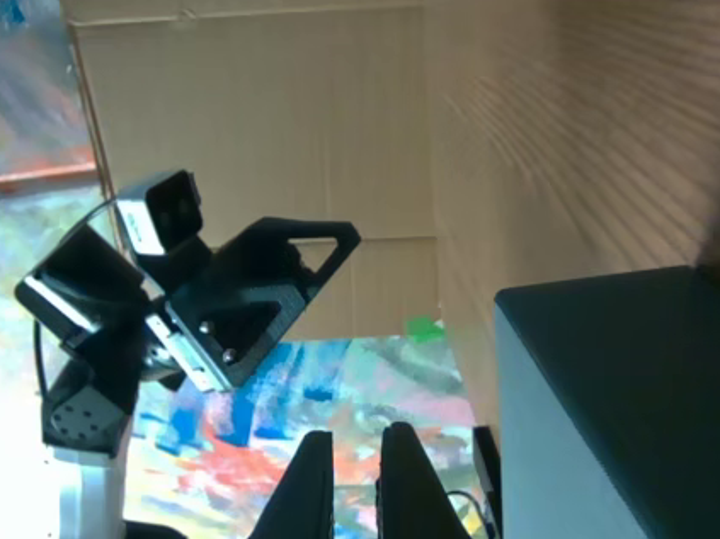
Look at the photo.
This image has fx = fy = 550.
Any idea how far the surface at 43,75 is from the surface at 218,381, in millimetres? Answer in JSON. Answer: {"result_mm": 744}
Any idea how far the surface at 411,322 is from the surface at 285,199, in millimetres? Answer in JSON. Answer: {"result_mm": 340}
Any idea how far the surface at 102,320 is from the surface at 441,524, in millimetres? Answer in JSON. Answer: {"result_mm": 354}
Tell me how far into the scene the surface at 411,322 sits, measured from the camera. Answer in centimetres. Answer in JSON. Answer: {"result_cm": 106.7}
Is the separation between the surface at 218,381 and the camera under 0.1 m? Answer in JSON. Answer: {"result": false}
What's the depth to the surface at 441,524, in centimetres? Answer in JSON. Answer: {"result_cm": 6.8}
